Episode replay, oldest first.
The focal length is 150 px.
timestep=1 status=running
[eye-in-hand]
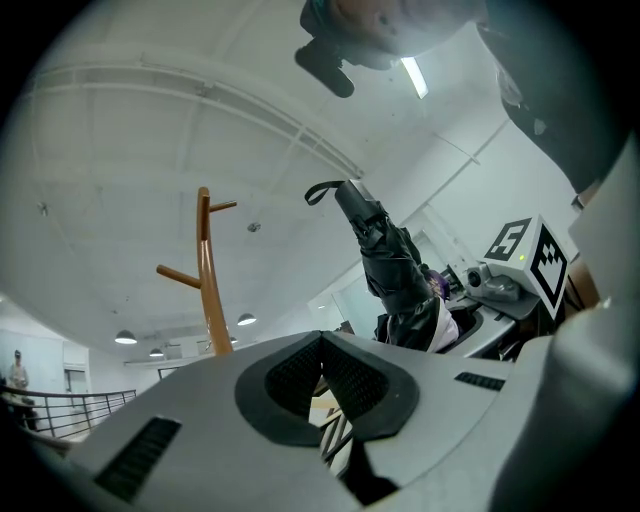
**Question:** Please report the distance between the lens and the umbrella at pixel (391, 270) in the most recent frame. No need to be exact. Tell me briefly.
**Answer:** Roughly 13 centimeters from the viewpoint.

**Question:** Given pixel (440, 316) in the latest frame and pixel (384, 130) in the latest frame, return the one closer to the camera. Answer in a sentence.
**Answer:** It's pixel (440, 316) in the latest frame.

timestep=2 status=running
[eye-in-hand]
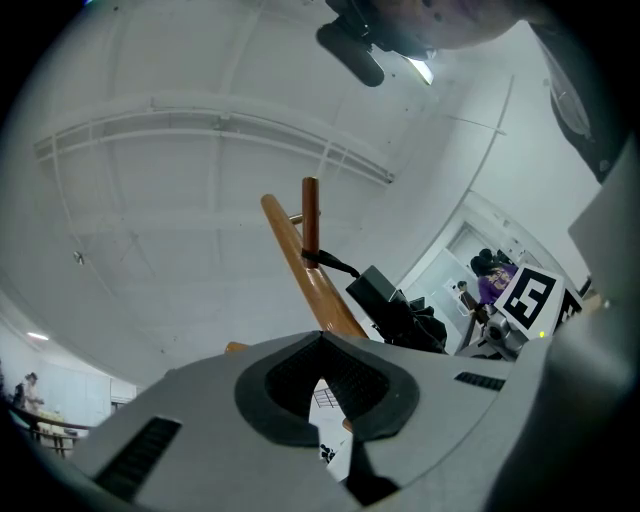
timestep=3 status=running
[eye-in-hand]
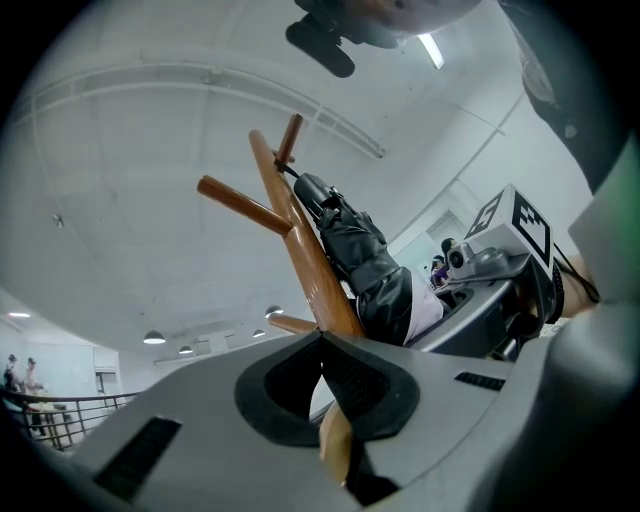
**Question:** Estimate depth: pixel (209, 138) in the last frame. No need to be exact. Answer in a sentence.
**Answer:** It's roughly 132 centimeters from the lens.

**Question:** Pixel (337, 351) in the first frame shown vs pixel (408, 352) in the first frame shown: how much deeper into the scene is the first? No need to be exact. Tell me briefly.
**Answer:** Around 2 centimeters deeper.

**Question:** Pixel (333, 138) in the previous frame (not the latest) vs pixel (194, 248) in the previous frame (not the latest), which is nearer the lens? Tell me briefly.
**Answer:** pixel (333, 138) in the previous frame (not the latest)

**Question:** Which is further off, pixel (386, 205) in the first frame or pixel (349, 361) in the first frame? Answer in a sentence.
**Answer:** Pixel (386, 205) in the first frame is the more distant one.

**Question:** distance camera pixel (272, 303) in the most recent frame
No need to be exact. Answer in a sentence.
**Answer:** That's 522 centimeters.

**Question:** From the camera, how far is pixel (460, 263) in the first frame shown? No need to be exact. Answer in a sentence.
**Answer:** It's roughly 284 centimeters from the lens.

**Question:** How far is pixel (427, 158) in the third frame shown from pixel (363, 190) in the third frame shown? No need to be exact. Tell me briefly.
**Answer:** About 134 centimeters, straight-line.

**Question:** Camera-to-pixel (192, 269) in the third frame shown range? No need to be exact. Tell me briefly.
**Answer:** About 288 centimeters.

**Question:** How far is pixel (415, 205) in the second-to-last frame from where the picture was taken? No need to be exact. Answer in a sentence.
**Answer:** The camera is 233 centimeters from pixel (415, 205) in the second-to-last frame.

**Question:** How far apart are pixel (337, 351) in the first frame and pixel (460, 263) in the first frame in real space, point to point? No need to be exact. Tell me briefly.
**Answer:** About 433 centimeters, straight-line.

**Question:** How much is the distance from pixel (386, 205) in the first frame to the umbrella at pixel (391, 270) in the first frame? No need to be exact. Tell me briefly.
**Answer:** 286 centimeters

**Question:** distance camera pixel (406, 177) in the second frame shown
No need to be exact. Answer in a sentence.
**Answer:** Pixel (406, 177) in the second frame shown sits about 239 centimeters away.

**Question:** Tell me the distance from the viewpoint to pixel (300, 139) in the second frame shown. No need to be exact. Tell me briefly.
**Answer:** Estimated at 154 centimeters.

